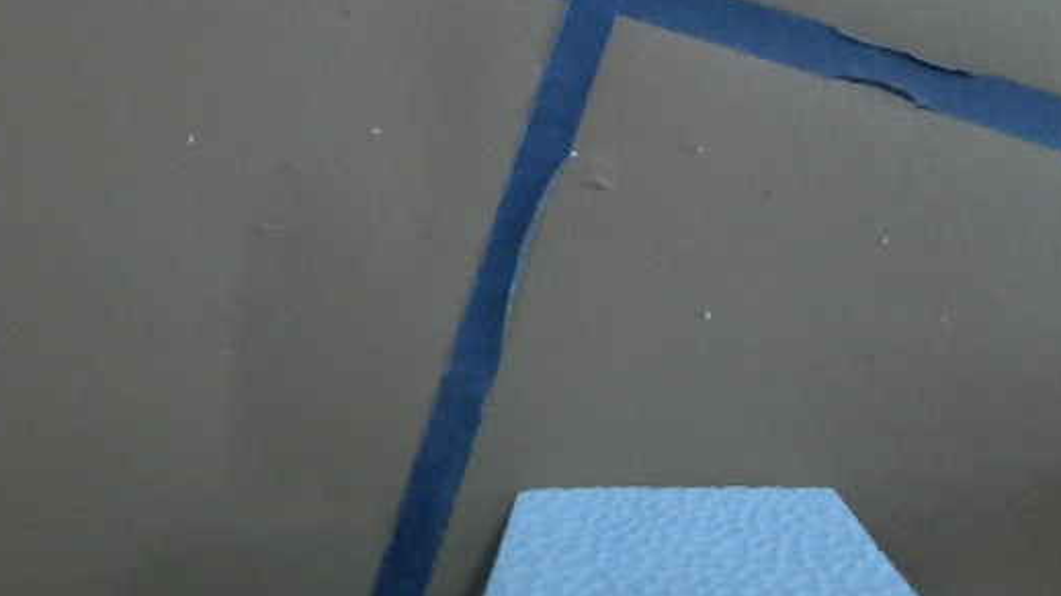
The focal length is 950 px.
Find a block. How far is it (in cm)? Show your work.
Position in the image: (621, 584)
Opposite edges: (488, 584), (906, 584)
Size in pixels = 906 − 488 = 418 px
Physical size ≈ 5.9 cm
Depth = focal length × physical size ÷ size in pixels = 950 × 5.9 ÷ 418 = 13.4 cm
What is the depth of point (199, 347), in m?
0.181
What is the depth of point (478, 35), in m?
0.180
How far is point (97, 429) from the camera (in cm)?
18.1
